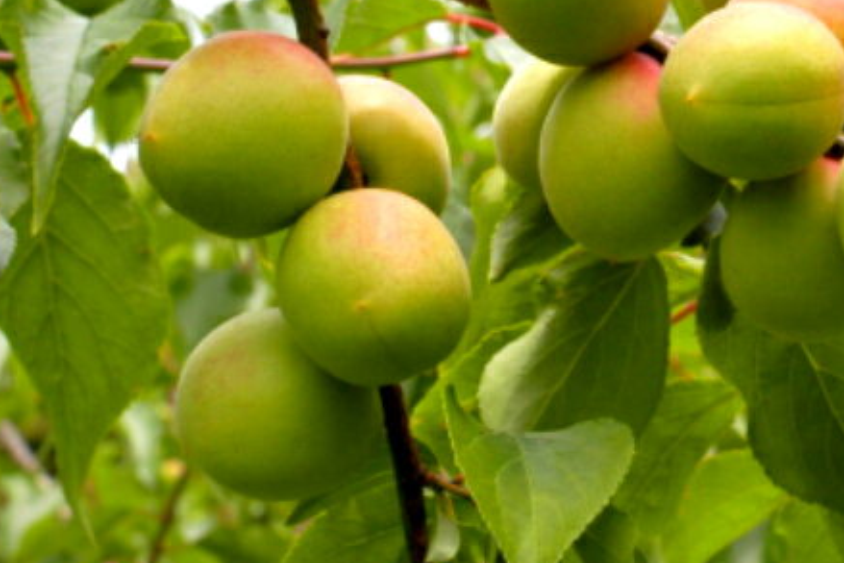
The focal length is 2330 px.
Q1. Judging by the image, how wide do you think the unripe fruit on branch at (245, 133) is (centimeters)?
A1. 4.0 centimeters.

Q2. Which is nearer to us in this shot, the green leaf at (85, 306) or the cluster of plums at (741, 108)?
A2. The cluster of plums.

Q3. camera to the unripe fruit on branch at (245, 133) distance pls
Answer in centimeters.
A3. 43.8 centimeters.

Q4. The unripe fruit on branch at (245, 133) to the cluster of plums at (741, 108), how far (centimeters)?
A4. 9.5 centimeters.

